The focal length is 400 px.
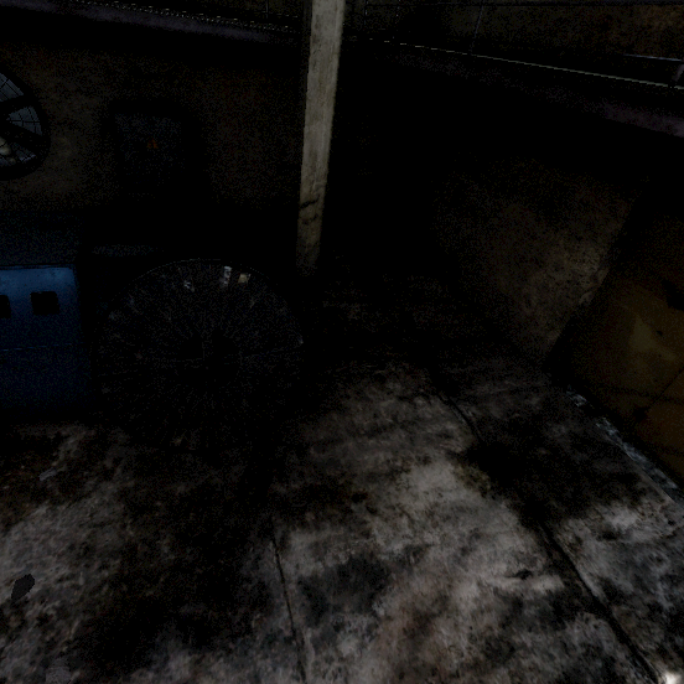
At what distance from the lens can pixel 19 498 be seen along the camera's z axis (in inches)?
156

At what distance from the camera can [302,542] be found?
4.03 meters

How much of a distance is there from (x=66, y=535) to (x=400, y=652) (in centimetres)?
318

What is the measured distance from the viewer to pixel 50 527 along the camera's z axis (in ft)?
12.5

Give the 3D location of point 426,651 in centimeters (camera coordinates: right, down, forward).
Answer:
(71, 259, 350)

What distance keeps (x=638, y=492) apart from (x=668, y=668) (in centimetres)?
188

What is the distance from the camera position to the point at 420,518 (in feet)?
14.4

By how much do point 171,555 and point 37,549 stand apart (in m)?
1.19

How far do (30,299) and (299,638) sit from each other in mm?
4081

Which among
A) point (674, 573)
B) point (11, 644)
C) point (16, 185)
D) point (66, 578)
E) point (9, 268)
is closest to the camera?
point (11, 644)

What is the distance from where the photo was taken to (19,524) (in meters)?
3.79

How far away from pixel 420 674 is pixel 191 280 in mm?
3864

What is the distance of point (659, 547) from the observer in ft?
14.8

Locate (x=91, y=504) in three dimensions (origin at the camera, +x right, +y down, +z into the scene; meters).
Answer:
(-2.51, 1.62, 4.02)

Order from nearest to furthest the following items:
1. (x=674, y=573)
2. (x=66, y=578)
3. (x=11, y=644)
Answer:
(x=11, y=644)
(x=66, y=578)
(x=674, y=573)

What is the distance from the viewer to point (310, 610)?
3600 millimetres

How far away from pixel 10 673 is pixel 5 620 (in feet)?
1.31

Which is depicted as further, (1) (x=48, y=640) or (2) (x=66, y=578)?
(2) (x=66, y=578)

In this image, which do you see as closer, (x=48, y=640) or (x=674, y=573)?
(x=48, y=640)

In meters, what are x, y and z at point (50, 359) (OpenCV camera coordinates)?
(-3.14, 0.19, 4.22)

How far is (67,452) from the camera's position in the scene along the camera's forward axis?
14.4 ft

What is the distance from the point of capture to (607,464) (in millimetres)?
5314

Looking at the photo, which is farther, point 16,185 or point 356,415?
point 16,185
